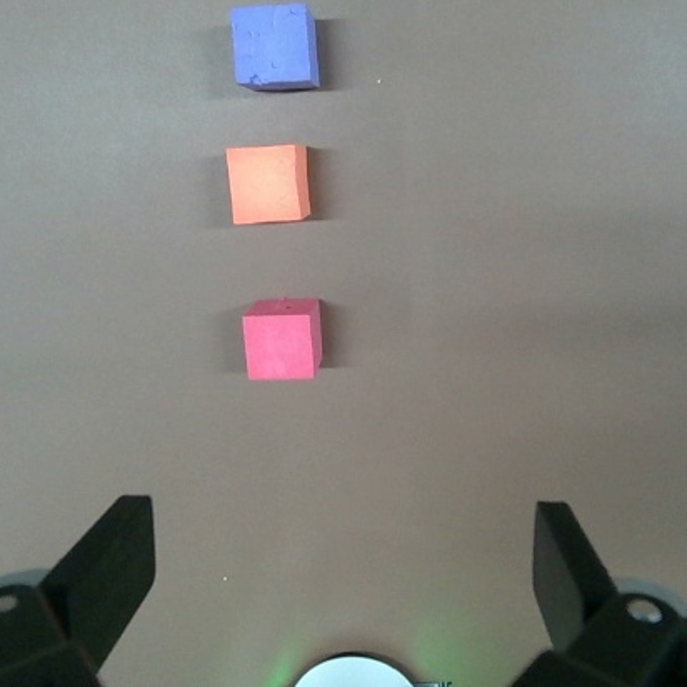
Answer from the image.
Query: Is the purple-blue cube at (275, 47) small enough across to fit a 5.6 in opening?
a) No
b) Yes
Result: b)
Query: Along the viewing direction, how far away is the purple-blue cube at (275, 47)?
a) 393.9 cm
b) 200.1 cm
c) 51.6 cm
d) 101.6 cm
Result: c)
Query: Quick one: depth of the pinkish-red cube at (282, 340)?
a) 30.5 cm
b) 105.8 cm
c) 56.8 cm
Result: c)
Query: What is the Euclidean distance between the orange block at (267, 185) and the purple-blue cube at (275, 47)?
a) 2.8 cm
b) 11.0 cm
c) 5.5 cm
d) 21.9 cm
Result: b)
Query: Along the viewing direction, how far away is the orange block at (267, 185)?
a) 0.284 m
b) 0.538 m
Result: b)
